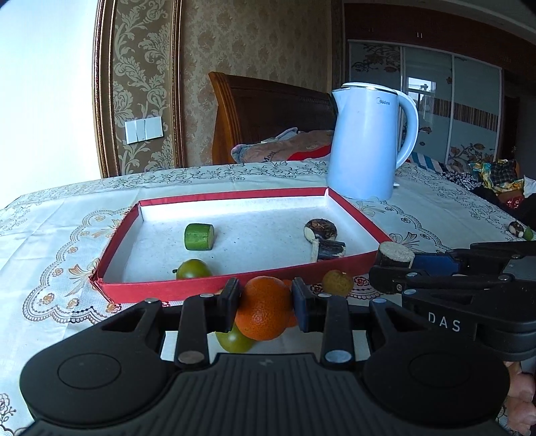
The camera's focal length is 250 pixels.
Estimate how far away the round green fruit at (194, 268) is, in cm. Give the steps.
Real size: about 3.1 cm
Endpoints: (176, 270), (208, 267)
Size in pixels = sqrt((208 - 176)^2 + (270 - 267)^2) = 32 px
Depth = focal length * real size / size in pixels = 250 * 3.1 / 32 = 24.2 cm
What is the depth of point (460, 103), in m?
2.340
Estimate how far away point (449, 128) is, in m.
2.601
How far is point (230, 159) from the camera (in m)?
1.264
